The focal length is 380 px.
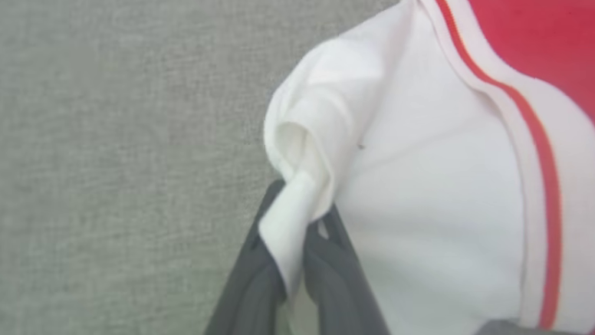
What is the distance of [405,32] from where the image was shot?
150 millimetres

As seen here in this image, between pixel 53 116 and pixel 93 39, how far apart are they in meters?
0.043

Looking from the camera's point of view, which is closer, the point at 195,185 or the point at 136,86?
the point at 195,185

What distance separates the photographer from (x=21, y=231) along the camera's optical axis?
5.30 inches

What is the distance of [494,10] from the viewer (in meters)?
0.156

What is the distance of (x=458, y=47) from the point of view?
14.0cm

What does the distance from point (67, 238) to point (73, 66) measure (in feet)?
0.264

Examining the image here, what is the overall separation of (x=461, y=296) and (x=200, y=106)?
115 mm

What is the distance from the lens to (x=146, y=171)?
140 millimetres

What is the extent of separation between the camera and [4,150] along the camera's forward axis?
0.494 feet

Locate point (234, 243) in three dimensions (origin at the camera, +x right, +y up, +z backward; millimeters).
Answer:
(-21, -25, -125)

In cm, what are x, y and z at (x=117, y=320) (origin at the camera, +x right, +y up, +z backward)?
(-5.7, -4.8, -11.9)

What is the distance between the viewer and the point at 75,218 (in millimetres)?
135

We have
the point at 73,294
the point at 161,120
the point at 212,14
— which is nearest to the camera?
the point at 73,294

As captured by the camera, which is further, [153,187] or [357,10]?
[357,10]

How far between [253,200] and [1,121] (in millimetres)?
117

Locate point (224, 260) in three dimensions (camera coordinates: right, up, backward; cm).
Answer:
(-2.4, -3.0, -12.3)

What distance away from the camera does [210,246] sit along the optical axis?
126 mm

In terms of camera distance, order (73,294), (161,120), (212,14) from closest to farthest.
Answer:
(73,294), (161,120), (212,14)

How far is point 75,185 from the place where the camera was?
0.140 metres

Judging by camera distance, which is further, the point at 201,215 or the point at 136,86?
the point at 136,86

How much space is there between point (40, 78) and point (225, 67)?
0.275 feet

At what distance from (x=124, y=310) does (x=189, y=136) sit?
0.063 m
